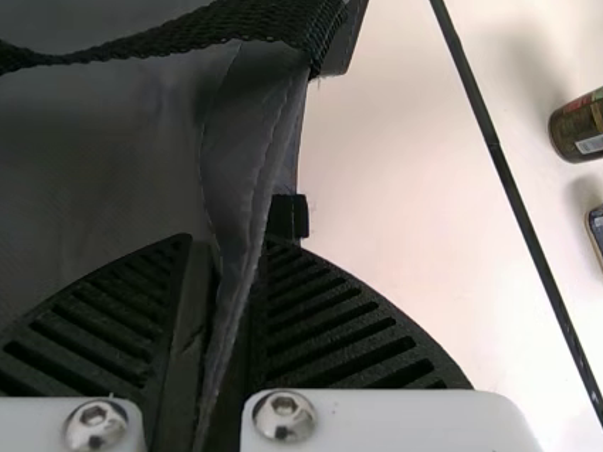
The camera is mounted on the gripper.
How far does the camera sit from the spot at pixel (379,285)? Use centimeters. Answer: 44.4 centimeters.
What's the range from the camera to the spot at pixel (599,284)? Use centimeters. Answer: About 57.9 centimeters.
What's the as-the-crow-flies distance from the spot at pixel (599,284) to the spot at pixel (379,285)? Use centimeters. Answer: It's about 27.4 centimeters.
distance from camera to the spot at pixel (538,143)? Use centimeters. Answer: Looks like 57.4 centimeters.
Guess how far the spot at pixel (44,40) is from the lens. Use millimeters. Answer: The depth is 298 millimeters.
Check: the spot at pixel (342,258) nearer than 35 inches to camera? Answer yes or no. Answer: Yes.
